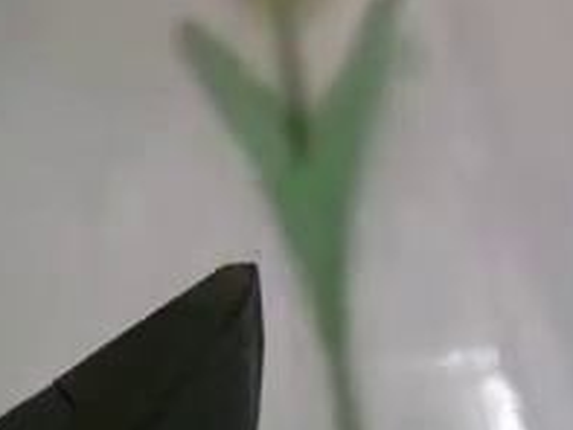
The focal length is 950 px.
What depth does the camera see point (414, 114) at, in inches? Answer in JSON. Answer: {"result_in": 10.8}
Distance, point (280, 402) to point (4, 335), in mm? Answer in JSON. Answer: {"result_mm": 76}
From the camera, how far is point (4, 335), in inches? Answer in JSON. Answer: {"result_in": 10.1}
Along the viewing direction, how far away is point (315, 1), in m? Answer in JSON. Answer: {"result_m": 0.292}
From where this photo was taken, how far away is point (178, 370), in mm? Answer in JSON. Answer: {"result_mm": 78}
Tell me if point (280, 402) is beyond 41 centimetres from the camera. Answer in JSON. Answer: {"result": false}
